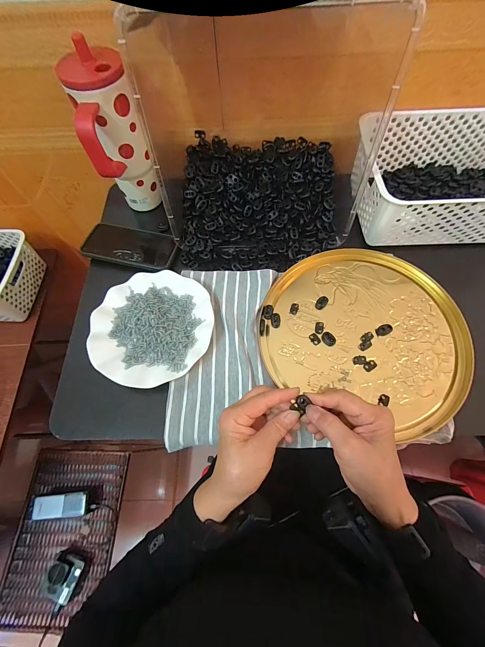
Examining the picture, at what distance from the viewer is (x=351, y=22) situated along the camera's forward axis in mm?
374

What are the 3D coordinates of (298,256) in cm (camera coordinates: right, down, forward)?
(9.6, -11.6, 47.8)

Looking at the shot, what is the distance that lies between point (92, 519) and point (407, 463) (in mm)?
1022

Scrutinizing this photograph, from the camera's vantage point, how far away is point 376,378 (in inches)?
15.50

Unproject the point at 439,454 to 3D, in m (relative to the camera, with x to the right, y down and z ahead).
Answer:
(0.702, 0.465, 0.987)

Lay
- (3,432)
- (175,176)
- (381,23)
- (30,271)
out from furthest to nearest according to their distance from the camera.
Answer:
(30,271) > (3,432) > (175,176) > (381,23)

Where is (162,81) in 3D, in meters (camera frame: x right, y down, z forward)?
(-0.120, -0.364, 0.417)

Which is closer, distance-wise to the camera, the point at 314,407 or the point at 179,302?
the point at 314,407

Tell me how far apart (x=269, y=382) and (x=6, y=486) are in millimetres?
1212

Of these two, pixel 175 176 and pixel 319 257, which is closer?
pixel 319 257

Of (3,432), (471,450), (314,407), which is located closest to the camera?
(314,407)

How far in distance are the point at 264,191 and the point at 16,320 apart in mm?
662

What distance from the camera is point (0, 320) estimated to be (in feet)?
2.283

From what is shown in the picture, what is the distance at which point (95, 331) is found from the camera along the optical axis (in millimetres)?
417

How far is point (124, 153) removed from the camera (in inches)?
16.97

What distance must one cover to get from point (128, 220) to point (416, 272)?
21.17 inches

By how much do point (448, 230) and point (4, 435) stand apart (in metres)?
0.947

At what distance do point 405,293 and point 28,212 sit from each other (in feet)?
2.730

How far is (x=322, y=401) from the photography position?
0.982ft

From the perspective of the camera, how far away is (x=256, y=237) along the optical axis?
0.488m

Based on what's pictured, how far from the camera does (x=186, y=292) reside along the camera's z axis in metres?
0.443

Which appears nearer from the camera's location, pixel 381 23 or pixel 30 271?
pixel 381 23

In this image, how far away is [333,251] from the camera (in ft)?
1.555
